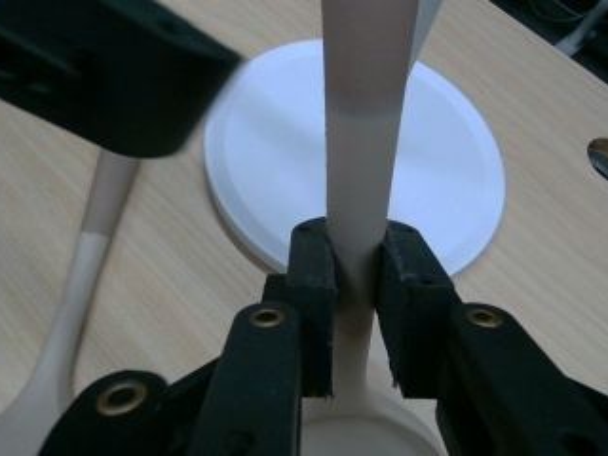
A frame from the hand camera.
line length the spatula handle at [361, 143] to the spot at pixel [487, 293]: 22.7 cm
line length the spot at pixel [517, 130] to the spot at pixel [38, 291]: 35.0 cm
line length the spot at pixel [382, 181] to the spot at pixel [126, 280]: 19.7 cm
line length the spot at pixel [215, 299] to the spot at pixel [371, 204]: 17.6 cm
